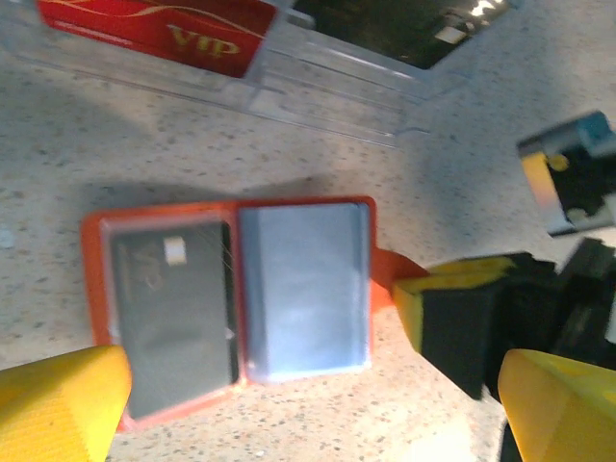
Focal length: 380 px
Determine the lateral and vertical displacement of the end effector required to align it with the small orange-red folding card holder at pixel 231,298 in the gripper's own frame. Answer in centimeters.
4.2 cm left and 4.5 cm down
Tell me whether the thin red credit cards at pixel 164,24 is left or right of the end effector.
left
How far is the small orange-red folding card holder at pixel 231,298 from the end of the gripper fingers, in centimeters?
10.6 cm
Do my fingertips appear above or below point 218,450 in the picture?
above
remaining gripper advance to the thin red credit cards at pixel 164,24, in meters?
0.105 m
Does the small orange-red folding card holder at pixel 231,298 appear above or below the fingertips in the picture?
above
